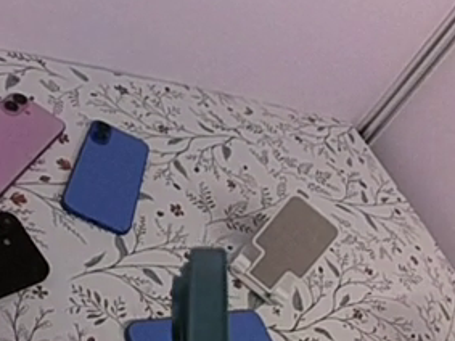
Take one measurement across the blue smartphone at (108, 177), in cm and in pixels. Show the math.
Physical span ≈ 7.0 cm
Opposite edges: (74, 164), (139, 189)
Span in pixels = √((139 − 74)² + (189 − 164)²) = 70 px
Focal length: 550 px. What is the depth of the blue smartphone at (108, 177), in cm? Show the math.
Distance from the camera = focal length × physical span ÷ span in pixels = 550 × 7.0 ÷ 70 = 55.0 cm
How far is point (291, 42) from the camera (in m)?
0.796
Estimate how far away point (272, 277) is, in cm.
53.4
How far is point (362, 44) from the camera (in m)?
0.860
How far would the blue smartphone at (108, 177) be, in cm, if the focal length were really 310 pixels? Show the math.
Distance from the camera = focal length × physical span ÷ span in pixels = 310 × 7.0 ÷ 70 = 31.0 cm
